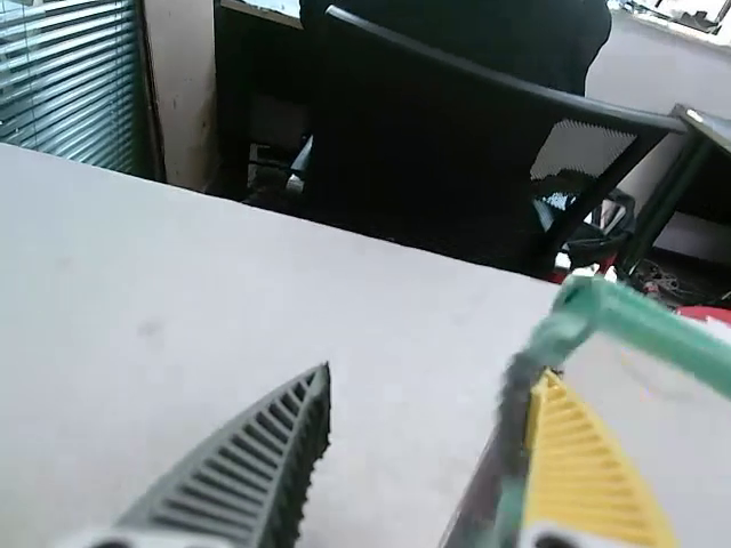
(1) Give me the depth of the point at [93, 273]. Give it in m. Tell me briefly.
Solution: The point at [93, 273] is at a depth of 0.428 m.
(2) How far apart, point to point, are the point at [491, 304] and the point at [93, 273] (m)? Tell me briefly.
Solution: From the point at [491, 304] to the point at [93, 273] it is 0.353 m.
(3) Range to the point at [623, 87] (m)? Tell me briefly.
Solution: Relative to the camera, the point at [623, 87] sits at a depth of 2.090 m.
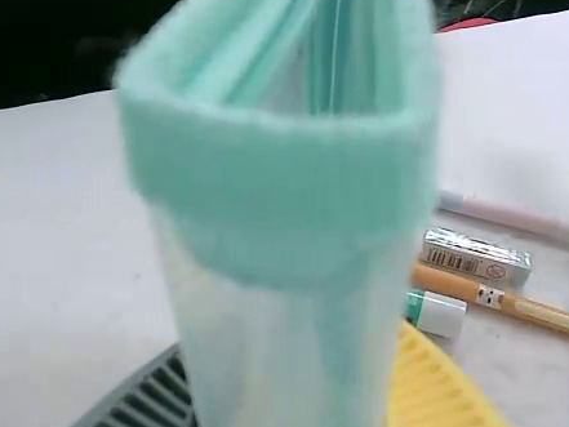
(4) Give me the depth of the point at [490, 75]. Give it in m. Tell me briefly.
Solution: The point at [490, 75] is at a depth of 0.524 m.
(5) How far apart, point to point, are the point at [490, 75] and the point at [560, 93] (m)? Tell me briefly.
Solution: From the point at [490, 75] to the point at [560, 93] it is 0.059 m.
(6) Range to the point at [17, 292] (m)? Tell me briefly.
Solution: Relative to the camera, the point at [17, 292] sits at a depth of 0.304 m.
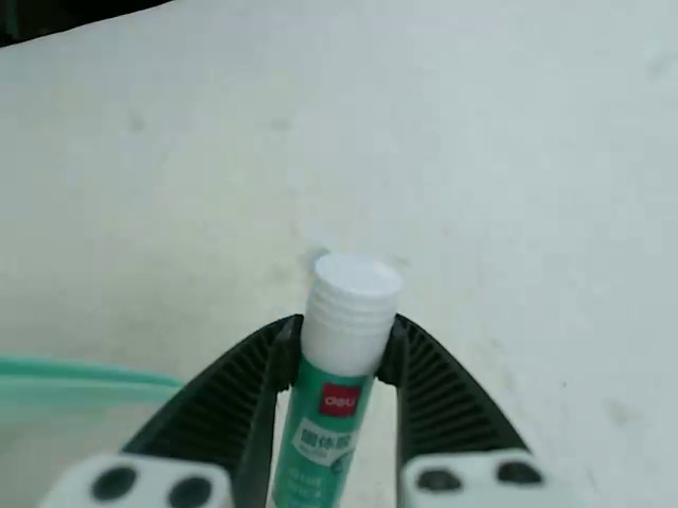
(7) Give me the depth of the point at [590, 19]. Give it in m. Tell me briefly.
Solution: The point at [590, 19] is at a depth of 0.347 m.
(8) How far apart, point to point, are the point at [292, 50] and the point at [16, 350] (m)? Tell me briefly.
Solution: From the point at [292, 50] to the point at [16, 350] it is 0.288 m.
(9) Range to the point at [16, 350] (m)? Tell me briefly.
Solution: Relative to the camera, the point at [16, 350] sits at a depth of 0.322 m.
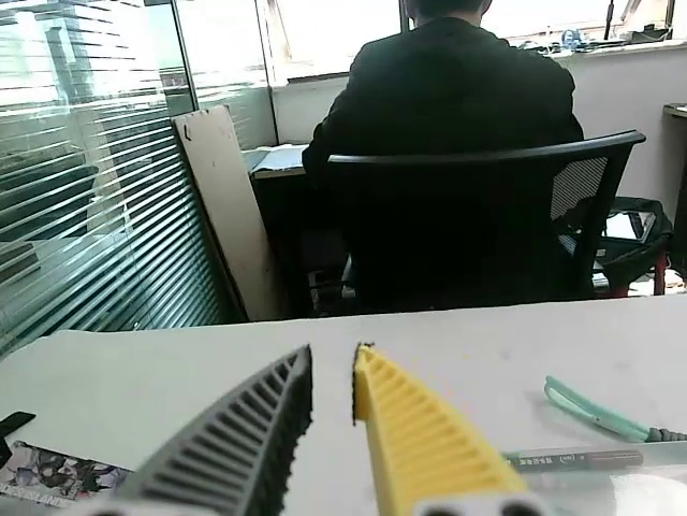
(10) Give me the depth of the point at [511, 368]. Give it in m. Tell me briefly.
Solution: The point at [511, 368] is at a depth of 0.484 m.
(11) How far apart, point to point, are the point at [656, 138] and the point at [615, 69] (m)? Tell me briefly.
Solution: From the point at [656, 138] to the point at [615, 69] it is 0.354 m.
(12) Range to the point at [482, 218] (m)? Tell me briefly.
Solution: Relative to the camera, the point at [482, 218] sits at a depth of 0.799 m.
